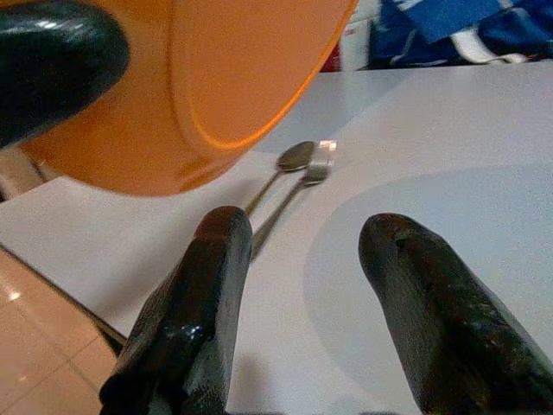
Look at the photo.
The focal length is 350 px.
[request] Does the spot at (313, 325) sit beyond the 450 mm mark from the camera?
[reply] no
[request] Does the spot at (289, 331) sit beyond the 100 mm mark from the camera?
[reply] yes
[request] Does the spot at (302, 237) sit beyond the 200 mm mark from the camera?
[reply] yes
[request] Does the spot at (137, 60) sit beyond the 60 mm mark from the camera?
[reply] yes
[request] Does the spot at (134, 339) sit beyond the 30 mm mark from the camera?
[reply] yes
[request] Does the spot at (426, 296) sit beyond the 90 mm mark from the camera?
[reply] no
